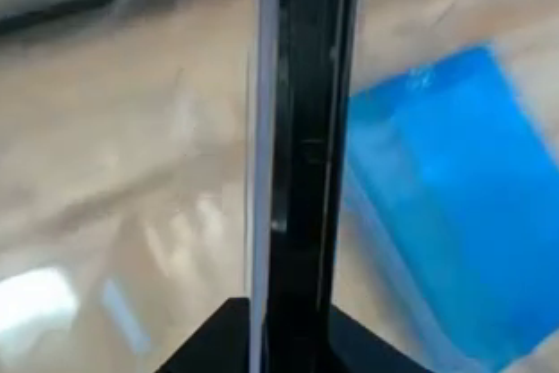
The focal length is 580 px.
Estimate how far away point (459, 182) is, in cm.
33.9
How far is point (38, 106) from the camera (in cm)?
31.4
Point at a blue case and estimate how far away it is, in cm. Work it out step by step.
Position in the image: (495, 257)
Opposite edges: (384, 80), (540, 340)
Apparent size = sqrt((540 - 384)**2 + (340 - 80)**2) = 303 px
Physical size ~ 17.5 cm
Distance from the camera = focal length * physical size / apparent size = 580 * 17.5 / 303 = 33.5 cm
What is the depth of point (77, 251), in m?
0.30
